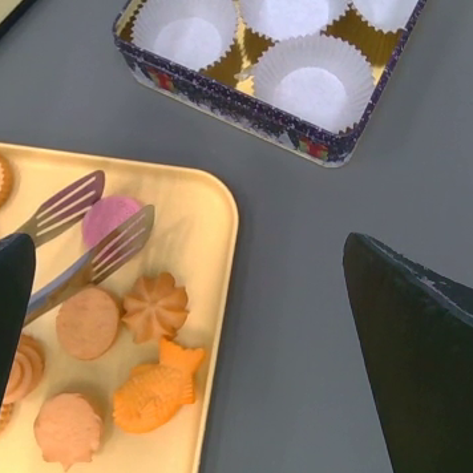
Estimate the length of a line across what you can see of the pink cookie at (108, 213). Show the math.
Physical span ≈ 3.9 cm
Endpoints: (83, 233), (130, 197)
Span in pixels = sqrt((130 - 83)^2 + (233 - 197)^2) = 59 px
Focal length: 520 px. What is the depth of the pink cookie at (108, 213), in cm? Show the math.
Distance from the camera = focal length * physical span / span in pixels = 520 * 3.9 / 59 = 34.4 cm
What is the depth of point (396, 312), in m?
0.110
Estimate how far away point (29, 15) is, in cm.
41.4
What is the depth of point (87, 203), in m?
0.343
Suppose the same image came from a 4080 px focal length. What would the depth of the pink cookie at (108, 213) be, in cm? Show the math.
Distance from the camera = focal length * physical span / span in pixels = 4080 * 3.9 / 59 = 269.7 cm
